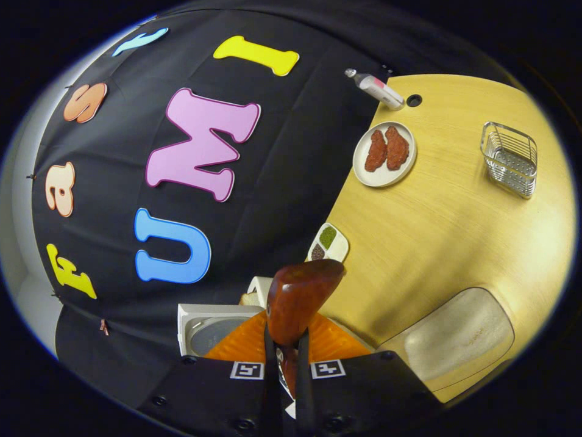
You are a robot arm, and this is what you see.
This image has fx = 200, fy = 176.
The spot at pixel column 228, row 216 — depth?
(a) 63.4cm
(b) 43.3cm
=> a
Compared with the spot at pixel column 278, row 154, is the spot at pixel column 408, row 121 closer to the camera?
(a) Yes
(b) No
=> a
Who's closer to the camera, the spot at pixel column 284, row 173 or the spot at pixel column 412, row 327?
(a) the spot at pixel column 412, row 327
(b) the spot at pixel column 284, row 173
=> a
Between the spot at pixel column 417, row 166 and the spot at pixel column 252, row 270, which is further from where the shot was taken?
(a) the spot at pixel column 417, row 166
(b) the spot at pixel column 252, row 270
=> b
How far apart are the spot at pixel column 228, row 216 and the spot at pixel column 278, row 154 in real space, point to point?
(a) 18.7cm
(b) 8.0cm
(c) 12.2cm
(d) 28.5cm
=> d
